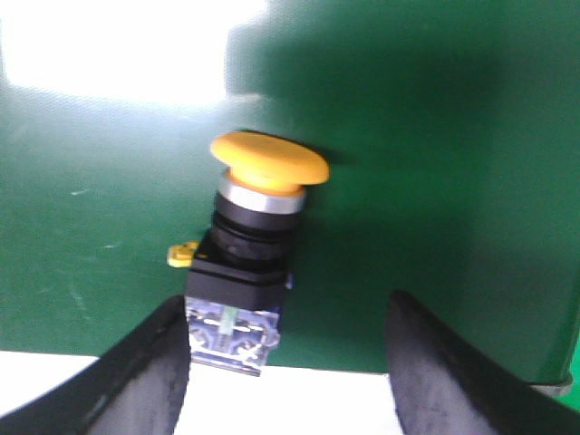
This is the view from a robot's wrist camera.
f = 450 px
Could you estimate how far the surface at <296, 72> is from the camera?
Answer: 15.4 centimeters
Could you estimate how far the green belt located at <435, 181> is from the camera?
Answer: 16.5 centimeters
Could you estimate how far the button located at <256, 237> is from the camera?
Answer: 15.0 centimeters
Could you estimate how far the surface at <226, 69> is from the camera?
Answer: 15.3 centimeters
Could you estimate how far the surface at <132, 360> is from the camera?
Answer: 8.1 centimeters
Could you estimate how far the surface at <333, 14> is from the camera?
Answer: 14.9 centimeters
